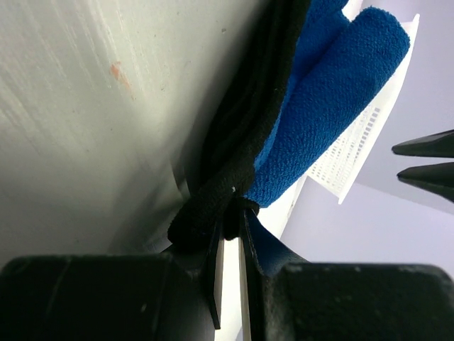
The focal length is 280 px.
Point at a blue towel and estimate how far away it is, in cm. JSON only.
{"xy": [360, 62], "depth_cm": 14.5}
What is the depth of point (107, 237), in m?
0.078
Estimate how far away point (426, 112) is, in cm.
65.7
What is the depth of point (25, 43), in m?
0.043
